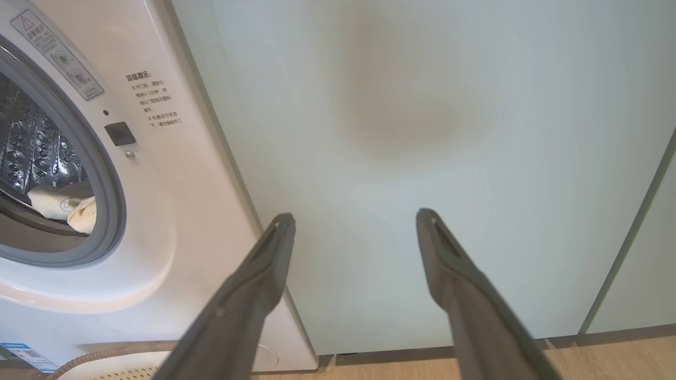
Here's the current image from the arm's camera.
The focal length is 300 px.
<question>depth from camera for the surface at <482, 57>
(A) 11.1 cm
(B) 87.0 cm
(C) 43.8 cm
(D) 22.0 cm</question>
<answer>D</answer>
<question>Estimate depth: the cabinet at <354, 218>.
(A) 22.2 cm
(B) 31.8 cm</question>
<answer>B</answer>
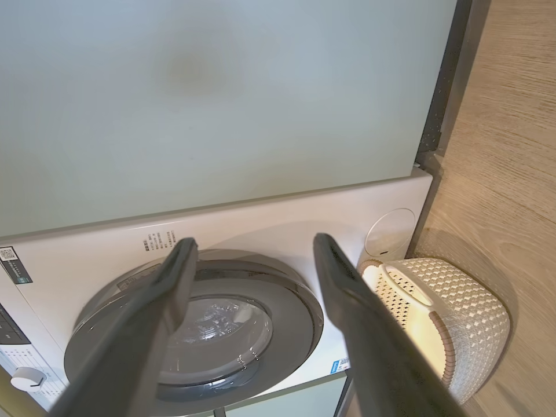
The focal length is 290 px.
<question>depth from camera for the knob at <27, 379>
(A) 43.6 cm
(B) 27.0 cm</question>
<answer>A</answer>
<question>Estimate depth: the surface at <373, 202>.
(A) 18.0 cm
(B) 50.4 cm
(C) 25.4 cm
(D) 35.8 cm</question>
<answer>B</answer>
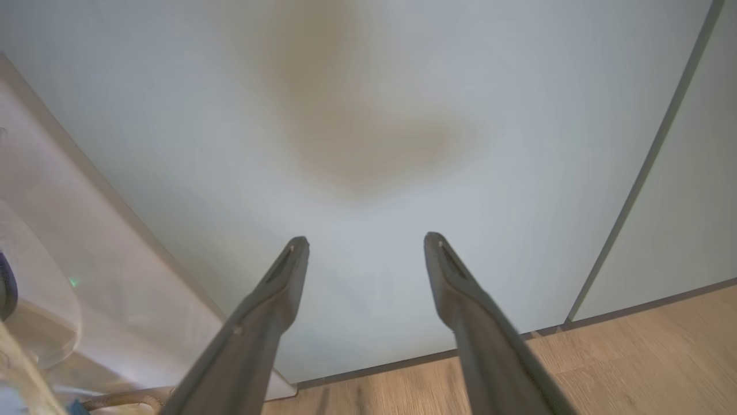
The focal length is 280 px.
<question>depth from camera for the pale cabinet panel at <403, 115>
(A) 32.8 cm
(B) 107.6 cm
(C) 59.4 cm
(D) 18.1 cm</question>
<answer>D</answer>
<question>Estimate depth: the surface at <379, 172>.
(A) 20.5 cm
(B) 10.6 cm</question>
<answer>A</answer>
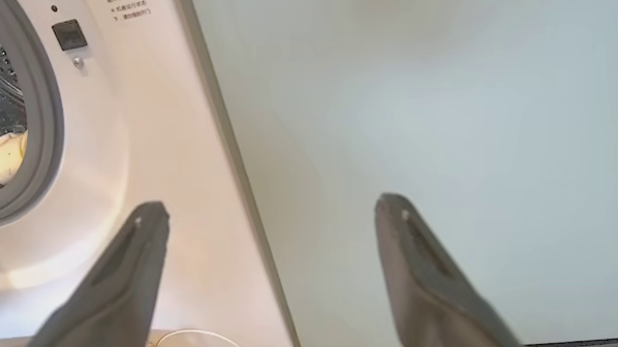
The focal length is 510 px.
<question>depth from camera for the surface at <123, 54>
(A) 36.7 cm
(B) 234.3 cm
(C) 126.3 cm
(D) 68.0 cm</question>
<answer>A</answer>
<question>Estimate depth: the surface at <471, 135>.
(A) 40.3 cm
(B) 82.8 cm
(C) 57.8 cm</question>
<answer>A</answer>
